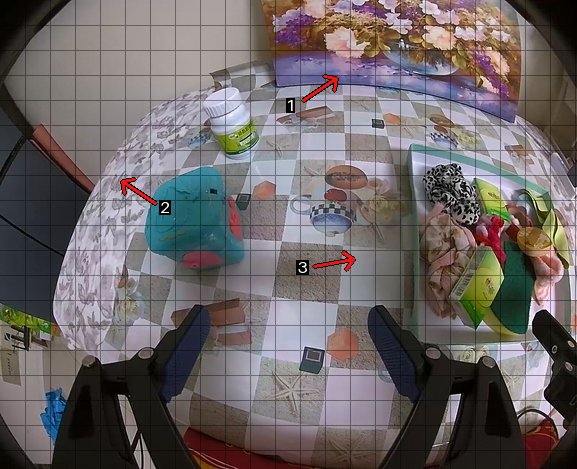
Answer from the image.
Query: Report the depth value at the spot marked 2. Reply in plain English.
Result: In this image, the depth of the spot marked 2 is roughly 37.3 cm.
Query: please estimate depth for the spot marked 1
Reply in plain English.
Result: The distance from the camera to the spot marked 1 comes out to 34.4 cm.
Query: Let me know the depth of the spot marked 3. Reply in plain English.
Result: In camera coordinates, the spot marked 3 has a depth of 21.8 cm.
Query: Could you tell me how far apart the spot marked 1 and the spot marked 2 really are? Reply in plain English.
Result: The estimated distance from the spot marked 2 to the spot marked 1 is 50.3 cm.
